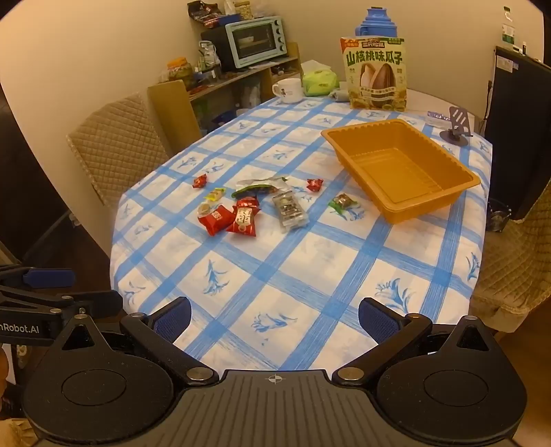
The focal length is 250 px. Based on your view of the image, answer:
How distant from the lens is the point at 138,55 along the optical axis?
1.022 meters

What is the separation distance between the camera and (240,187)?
0.524m

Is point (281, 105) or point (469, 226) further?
point (281, 105)

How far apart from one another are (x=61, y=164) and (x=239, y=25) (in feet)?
4.084

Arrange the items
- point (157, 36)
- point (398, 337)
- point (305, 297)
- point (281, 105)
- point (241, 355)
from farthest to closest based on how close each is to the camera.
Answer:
point (157, 36)
point (281, 105)
point (305, 297)
point (241, 355)
point (398, 337)

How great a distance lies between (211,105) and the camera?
1.546 meters

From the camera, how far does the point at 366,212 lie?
426mm

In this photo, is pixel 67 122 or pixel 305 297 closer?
pixel 305 297

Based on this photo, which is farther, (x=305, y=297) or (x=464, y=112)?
(x=464, y=112)

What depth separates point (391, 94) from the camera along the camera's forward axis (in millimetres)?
659

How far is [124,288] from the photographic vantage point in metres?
0.410

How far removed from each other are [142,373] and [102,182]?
1.309m

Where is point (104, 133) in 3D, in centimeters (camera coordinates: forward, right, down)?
(96.3, -81.8, -50.3)

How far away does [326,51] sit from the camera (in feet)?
4.269

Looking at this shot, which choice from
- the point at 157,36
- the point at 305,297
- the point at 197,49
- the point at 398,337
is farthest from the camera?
the point at 197,49

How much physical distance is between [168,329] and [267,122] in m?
0.769

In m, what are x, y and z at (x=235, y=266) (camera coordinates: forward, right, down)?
(0.399, -0.062, 0.045)

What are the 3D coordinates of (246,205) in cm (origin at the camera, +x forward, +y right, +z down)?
(46.8, -5.3, -6.0)

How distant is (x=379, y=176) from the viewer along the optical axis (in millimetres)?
486

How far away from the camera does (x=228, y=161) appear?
62.6 centimetres

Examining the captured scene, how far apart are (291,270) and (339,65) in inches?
59.94

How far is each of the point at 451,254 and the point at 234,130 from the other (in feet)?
2.287

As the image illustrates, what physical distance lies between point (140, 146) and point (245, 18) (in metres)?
0.988
